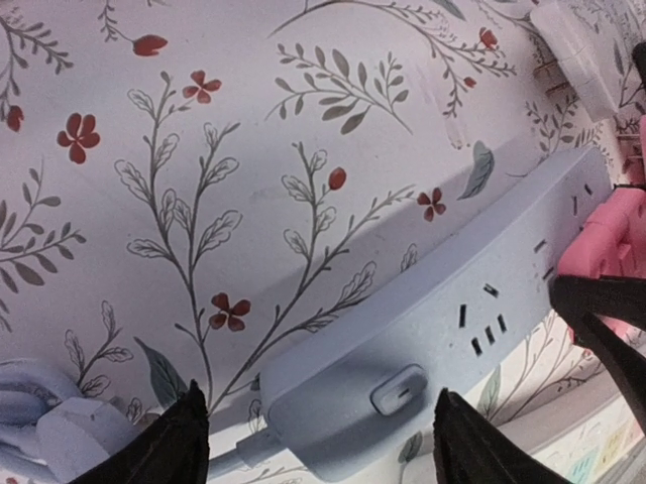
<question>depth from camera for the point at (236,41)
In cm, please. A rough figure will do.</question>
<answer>Somewhere near 10 centimetres.</answer>
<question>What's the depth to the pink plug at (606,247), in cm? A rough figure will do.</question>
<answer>Close to 10 centimetres.</answer>
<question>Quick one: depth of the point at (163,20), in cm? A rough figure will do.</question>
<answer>Close to 10 centimetres.</answer>
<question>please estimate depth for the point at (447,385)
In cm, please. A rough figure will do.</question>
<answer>That's 10 centimetres.</answer>
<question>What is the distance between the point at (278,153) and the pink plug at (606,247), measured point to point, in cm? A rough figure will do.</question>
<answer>Somewhere around 13 centimetres.</answer>
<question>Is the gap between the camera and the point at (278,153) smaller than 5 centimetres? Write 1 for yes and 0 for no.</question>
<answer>0</answer>
